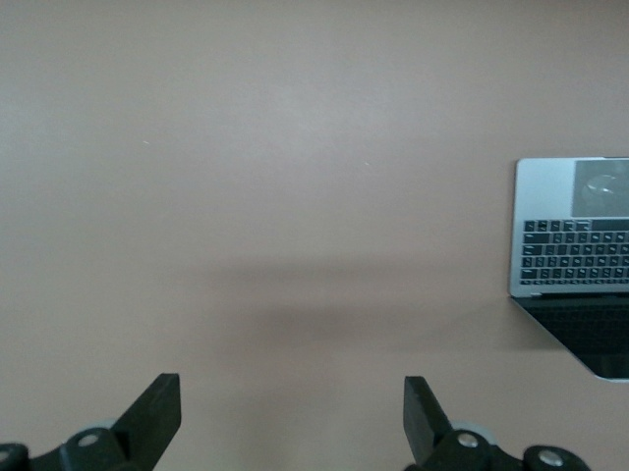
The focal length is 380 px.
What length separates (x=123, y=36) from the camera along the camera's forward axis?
538 millimetres

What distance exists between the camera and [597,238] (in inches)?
22.44

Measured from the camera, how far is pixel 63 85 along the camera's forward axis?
550mm

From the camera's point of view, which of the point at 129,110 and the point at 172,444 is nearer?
the point at 129,110

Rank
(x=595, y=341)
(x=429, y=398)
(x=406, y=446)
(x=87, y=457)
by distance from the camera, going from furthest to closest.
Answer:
(x=406, y=446), (x=595, y=341), (x=429, y=398), (x=87, y=457)

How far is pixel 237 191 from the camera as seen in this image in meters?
0.570

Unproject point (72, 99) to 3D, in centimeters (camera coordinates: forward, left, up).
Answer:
(55.2, 35.9, 20.6)

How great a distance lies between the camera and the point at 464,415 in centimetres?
62.3

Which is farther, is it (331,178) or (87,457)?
(331,178)

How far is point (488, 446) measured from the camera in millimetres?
100

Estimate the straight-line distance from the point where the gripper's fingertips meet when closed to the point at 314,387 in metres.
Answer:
0.487

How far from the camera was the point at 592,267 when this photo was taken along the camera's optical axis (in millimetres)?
577

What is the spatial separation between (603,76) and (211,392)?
76.2cm

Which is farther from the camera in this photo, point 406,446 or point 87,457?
point 406,446

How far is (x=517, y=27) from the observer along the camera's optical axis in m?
0.530

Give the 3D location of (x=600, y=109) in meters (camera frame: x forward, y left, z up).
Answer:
(0.546, -0.409, 0.189)

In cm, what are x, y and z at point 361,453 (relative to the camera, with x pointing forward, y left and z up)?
(63.5, -7.3, -36.0)

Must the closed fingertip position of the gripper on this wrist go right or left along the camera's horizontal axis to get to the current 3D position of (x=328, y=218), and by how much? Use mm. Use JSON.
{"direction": "right", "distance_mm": 27}

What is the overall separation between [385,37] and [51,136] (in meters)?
0.510

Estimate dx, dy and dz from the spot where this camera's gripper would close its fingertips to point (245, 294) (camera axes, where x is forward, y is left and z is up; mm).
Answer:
(431, 103, -24)

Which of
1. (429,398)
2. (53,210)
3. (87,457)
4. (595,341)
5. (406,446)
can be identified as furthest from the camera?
(406,446)

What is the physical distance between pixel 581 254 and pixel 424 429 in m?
0.584

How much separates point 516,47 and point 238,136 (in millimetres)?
416

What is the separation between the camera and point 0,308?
604mm

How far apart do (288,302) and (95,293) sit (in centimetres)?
30.5

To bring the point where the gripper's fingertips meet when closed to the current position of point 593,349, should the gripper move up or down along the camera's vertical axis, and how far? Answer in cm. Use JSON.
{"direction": "down", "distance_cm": 6.9}

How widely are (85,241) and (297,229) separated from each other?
1.077ft
